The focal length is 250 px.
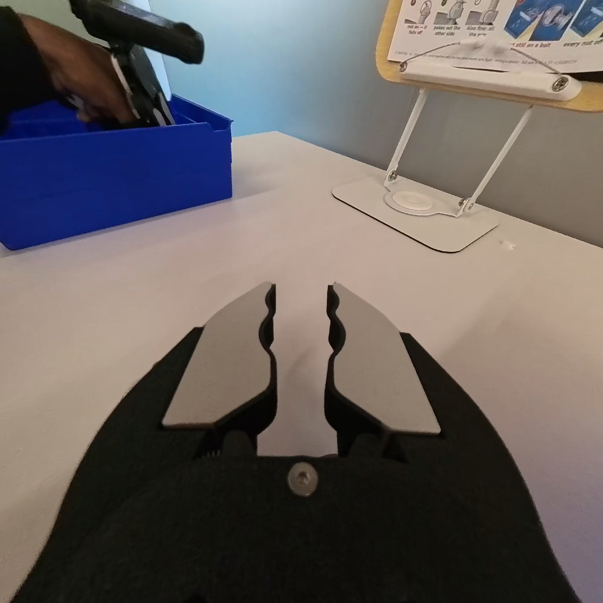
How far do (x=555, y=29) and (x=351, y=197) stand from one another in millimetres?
257

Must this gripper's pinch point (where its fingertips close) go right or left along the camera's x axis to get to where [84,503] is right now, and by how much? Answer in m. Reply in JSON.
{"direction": "left", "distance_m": 0.041}

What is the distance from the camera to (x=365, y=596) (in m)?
0.036

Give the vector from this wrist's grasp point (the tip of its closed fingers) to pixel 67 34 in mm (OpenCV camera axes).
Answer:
(-256, -283, 135)

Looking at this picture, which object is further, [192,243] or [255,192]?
[255,192]

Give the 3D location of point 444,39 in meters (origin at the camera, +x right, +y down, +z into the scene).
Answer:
(0.183, -0.335, 0.323)

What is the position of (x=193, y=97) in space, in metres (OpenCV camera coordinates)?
(-0.398, -0.749, 0.929)

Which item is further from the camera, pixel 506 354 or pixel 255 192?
pixel 255 192

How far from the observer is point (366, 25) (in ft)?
1.443

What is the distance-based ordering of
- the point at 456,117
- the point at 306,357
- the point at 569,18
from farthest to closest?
1. the point at 456,117
2. the point at 569,18
3. the point at 306,357

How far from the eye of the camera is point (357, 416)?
6.6 cm

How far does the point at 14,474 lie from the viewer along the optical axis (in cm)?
14.0

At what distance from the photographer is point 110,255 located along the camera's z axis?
276mm

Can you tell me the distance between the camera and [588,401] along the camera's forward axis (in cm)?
18.9

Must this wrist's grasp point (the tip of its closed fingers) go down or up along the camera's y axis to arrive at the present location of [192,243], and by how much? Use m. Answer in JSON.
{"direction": "up", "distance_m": 0.059}

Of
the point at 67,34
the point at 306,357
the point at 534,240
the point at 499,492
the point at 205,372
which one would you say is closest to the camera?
the point at 499,492

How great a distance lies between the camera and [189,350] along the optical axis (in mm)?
82

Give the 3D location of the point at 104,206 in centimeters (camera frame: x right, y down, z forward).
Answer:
(-22.7, -11.0, 29.2)

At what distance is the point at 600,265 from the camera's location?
0.315m

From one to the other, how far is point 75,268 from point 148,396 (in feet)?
0.906

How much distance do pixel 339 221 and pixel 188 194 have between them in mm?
211

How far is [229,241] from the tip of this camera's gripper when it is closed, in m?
0.197

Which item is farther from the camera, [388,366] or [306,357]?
[306,357]

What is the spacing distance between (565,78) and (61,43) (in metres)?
0.527

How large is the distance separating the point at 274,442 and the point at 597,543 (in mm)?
179

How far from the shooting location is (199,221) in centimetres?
33.5
